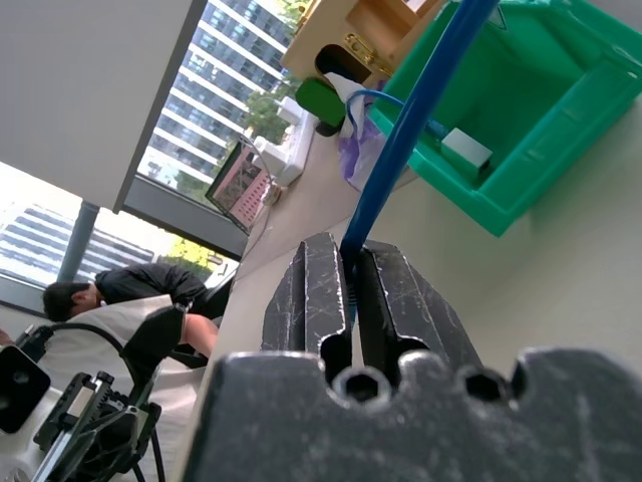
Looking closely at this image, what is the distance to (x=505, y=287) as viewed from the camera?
0.774 feet

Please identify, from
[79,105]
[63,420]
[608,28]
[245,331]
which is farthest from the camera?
[79,105]

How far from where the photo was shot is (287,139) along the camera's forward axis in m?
0.78

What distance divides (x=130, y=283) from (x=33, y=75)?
2.008 ft

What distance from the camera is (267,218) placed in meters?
0.79

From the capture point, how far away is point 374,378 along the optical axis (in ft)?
0.17

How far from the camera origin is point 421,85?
0.08m

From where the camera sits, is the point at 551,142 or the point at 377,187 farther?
the point at 551,142

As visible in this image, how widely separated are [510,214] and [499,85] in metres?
0.14

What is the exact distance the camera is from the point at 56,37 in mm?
932

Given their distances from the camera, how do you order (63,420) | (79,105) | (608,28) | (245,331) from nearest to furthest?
(608,28) < (63,420) < (245,331) < (79,105)

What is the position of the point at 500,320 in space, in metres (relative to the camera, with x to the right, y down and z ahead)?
(0.108, 0.046, 0.229)

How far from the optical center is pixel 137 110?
1.03 metres

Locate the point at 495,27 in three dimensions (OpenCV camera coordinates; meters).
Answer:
(0.128, -0.152, 0.278)

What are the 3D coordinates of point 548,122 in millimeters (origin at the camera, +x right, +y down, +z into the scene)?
(123, -63, 207)

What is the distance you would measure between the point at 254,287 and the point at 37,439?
1.493ft

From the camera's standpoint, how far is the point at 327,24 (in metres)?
0.42

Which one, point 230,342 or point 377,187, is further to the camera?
point 230,342

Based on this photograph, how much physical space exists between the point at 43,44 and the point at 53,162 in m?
0.29

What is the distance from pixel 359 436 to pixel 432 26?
328 millimetres

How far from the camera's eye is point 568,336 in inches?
7.61

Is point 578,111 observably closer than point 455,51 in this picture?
No

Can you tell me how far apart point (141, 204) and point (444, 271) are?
1.04 meters
